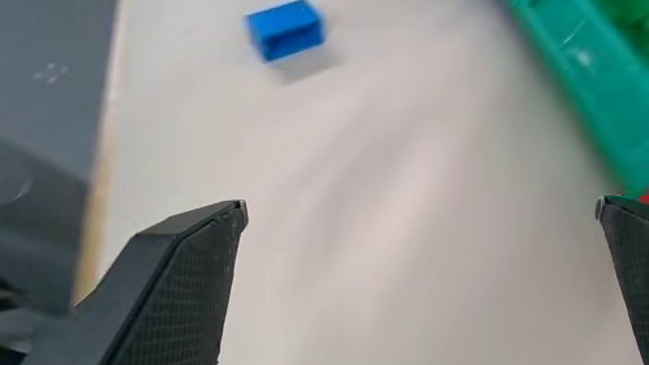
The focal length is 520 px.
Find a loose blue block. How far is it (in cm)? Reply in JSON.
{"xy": [284, 30], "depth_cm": 24.7}
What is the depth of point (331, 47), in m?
0.27
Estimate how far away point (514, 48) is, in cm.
26.9
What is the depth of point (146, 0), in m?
0.29
